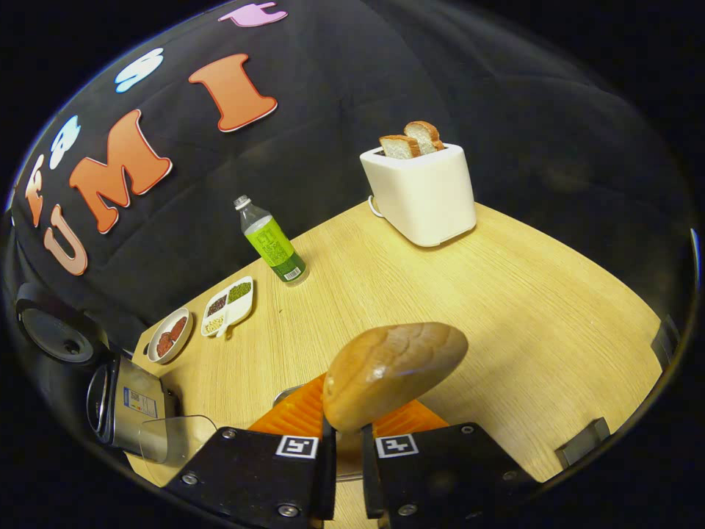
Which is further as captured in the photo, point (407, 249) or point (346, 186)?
point (346, 186)

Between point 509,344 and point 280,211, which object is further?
point 280,211

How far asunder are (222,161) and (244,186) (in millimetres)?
104

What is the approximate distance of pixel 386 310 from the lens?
304 millimetres

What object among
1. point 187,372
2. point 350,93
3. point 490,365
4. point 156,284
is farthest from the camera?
point 156,284

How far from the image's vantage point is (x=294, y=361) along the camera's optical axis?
292 mm

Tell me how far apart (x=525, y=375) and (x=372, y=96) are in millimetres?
728

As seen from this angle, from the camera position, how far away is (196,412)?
0.838 ft

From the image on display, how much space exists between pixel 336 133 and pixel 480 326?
58.9 centimetres

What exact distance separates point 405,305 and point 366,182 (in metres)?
0.47

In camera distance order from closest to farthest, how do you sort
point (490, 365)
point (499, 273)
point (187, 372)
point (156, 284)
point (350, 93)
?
point (490, 365), point (499, 273), point (187, 372), point (350, 93), point (156, 284)

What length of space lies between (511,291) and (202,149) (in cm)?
71.4

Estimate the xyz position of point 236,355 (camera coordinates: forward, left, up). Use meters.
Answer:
(0.345, 0.202, -0.180)

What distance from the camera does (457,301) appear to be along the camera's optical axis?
0.27m

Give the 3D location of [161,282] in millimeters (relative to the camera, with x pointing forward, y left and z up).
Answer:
(588, 634, -65)

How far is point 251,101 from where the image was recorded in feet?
1.33

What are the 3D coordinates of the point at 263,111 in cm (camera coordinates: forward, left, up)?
(43.6, 21.8, 44.0)

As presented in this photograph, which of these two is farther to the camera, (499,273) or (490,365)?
(499,273)

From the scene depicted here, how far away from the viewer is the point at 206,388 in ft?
0.98

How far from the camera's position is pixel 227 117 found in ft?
1.35

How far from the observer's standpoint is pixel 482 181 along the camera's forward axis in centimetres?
64.5

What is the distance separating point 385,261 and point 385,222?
0.14m

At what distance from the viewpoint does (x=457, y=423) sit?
14.9 centimetres
